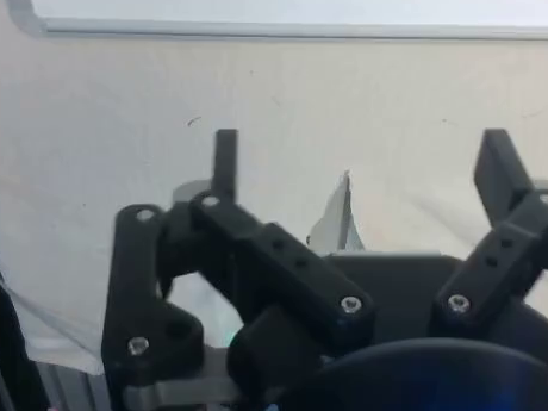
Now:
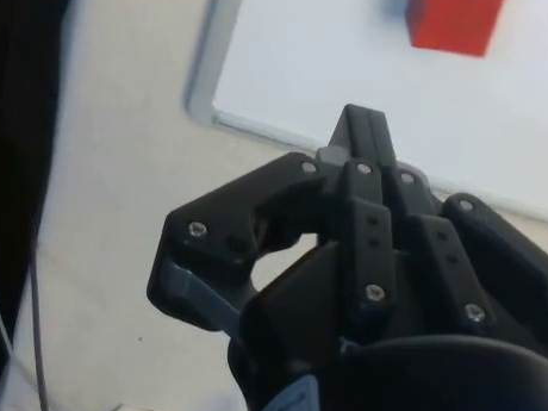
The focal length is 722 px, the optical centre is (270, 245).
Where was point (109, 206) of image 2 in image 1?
[7, 137]
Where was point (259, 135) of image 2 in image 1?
[93, 30]
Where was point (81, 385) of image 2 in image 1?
[77, 302]
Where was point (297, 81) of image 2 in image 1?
out of view
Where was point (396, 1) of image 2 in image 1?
out of view
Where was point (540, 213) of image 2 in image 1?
[405, 30]
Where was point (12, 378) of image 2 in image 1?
[17, 308]
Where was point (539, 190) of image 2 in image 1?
[391, 5]
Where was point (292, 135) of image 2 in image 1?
[122, 21]
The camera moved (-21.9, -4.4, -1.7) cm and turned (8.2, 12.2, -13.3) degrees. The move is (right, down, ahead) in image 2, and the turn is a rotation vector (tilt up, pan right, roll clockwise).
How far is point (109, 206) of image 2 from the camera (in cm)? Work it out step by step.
Match in image 1: (7, 137)
Lens distortion: small
Without the rotation = (7, 137) rotated by (-8.2, -12.2, 13.3) degrees = (-153, 154)
Shift in x = -153 - 109 = -262 px
Pixels from centre = -153 - 270 = -423 px
Depth = (focal length × move right - pixels from centre × move ahead) / shift = (722 × (-21.9) - (-423) × (-1.7)) / (-262) = (-15811.8 - 719.1) / (-262) = -16530.9 / (-262) = 63.1 cm
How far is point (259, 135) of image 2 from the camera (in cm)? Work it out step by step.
Match in image 1: (93, 30)
Lens distortion: small
Without the rotation = (93, 30) rotated by (-8.2, -12.2, 13.3) degrees = (-24, 73)
Shift in x = -24 - 259 = -283 px
Pixels from centre = -24 - 270 = -294 px
Depth = (focal length × move right - pixels from centre × move ahead) / shift = (722 × (-21.9) - (-294) × (-1.7)) / (-283) = (-15811.8 - 499.8) / (-283) = -16311.6 / (-283) = 57.6 cm
